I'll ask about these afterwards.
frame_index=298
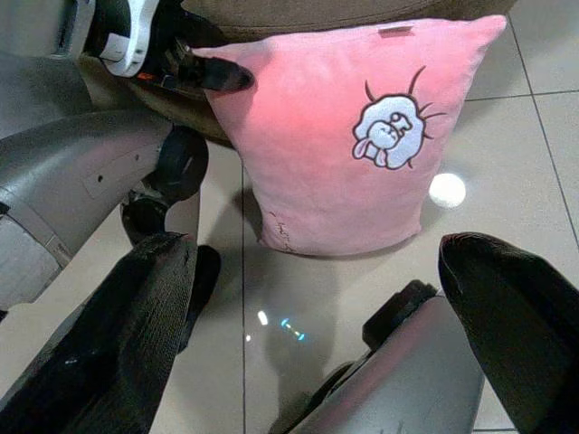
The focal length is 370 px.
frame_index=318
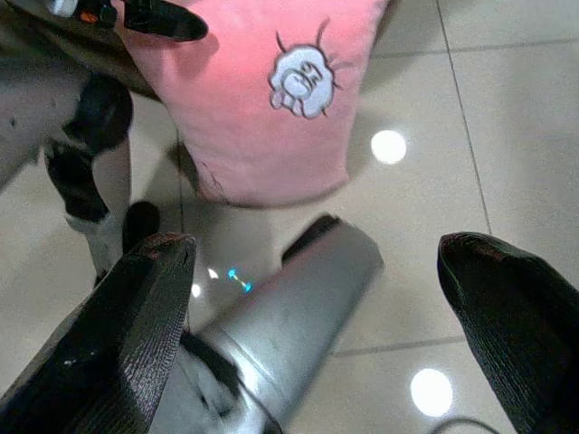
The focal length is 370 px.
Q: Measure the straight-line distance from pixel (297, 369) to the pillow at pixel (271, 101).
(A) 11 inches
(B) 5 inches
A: A
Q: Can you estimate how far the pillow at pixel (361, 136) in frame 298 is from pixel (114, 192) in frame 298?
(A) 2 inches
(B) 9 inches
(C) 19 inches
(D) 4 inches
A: B
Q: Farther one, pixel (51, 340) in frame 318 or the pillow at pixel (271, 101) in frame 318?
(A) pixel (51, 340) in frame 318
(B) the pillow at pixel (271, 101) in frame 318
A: B
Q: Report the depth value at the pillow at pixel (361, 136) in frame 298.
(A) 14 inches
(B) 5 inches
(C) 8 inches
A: A
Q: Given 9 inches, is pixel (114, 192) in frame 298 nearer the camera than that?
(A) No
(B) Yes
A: A
